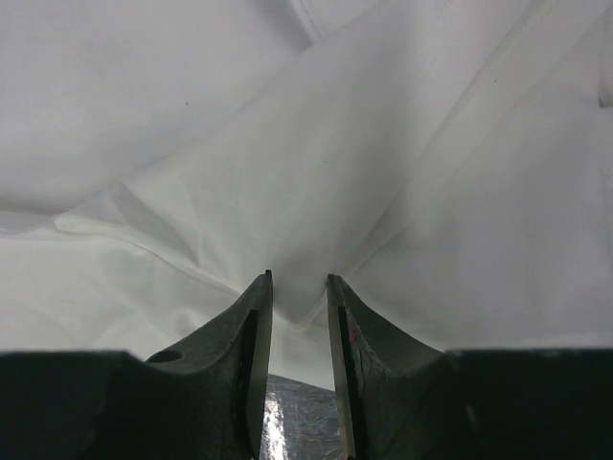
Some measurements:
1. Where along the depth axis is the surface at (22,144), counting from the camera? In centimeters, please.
It's roughly 17.4 cm from the lens.
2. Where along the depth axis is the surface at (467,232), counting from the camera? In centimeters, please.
It's roughly 14.8 cm from the lens.
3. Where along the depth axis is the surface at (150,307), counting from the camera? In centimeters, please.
It's roughly 17.9 cm from the lens.
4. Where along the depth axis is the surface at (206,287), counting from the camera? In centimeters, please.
It's roughly 17.3 cm from the lens.
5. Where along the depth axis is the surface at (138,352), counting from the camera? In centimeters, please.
It's roughly 18.7 cm from the lens.
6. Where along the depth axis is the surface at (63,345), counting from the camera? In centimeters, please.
It's roughly 19.6 cm from the lens.
